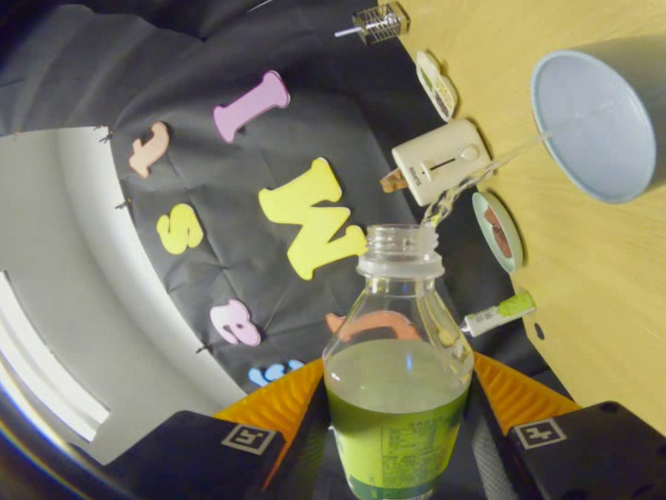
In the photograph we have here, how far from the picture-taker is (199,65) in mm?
820

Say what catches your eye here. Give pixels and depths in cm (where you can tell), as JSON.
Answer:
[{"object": "thin clear stream", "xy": [487, 170]}, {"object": "bottle", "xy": [398, 374], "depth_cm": 9.9}, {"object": "small green-capped tube", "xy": [500, 313], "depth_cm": 56.2}, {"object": "wooden table", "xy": [657, 292]}, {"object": "cup", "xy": [629, 112]}, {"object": "small round dish", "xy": [498, 231]}]

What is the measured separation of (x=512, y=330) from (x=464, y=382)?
0.845m

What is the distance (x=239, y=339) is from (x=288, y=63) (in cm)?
120.6

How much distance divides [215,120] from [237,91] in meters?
0.140

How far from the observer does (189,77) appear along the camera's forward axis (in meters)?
0.850

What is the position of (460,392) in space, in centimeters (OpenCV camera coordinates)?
(4.8, 6.8, 9.9)

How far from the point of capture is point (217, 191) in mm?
972

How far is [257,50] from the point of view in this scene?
74.6cm

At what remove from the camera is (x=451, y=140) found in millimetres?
429

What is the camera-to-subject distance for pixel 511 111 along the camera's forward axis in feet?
1.051

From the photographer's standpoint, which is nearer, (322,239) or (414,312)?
(414,312)

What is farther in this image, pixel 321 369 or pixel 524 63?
pixel 524 63

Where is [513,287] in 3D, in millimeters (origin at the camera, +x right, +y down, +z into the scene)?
(515, 134, 742)

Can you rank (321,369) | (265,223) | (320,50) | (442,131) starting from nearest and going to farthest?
1. (321,369)
2. (442,131)
3. (320,50)
4. (265,223)

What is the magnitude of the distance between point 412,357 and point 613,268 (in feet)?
1.066

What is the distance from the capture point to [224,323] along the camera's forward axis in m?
1.186

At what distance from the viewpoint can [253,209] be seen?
37.53 inches
